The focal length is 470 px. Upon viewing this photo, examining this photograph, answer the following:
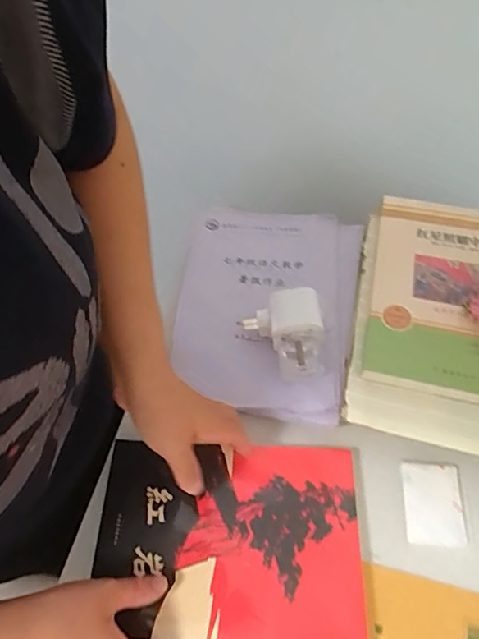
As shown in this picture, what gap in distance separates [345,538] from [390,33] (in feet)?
1.529

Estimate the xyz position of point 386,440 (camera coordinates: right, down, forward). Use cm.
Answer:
(14.8, 12.2, 46.9)

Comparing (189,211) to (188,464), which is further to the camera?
(189,211)

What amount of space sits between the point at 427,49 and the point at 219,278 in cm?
30.3

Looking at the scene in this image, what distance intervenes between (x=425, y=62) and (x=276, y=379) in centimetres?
33.2

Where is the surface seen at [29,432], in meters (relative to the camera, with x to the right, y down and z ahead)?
(-0.106, 0.057, 0.235)

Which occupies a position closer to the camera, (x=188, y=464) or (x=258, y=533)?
(x=188, y=464)

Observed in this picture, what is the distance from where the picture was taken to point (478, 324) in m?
0.448

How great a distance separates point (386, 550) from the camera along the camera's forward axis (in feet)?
1.404

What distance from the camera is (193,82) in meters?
0.426

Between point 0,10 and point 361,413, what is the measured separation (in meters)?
0.376

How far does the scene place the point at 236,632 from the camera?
1.224 ft

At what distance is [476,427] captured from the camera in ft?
1.377

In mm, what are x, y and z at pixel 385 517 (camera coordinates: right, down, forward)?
(139, 187, 440)

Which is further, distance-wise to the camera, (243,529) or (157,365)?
(243,529)

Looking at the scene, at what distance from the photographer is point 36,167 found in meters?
0.224

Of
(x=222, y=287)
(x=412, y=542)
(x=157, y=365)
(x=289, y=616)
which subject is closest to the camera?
(x=157, y=365)

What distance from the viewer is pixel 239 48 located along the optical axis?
1.242 feet

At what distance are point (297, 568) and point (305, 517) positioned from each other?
0.042 meters

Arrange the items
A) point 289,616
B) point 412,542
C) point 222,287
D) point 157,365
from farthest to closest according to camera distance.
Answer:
1. point 222,287
2. point 412,542
3. point 289,616
4. point 157,365

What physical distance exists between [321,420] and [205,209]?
302mm

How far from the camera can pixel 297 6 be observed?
0.318 m

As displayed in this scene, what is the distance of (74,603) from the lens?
321mm
